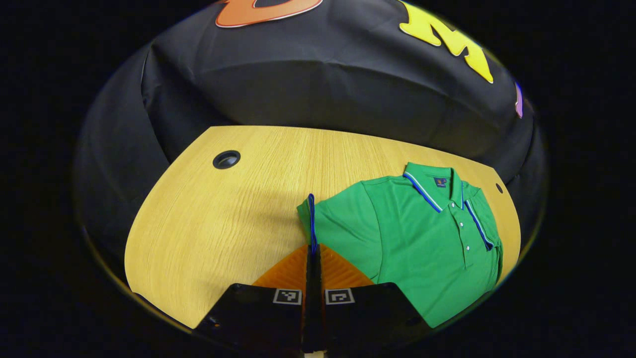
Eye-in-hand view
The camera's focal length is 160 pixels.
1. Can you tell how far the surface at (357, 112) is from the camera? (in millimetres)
146 millimetres
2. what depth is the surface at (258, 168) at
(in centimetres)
11.3 centimetres
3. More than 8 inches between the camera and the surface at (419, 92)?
no
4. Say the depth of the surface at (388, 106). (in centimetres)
13.6 centimetres
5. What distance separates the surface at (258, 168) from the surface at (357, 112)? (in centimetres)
11.6 centimetres
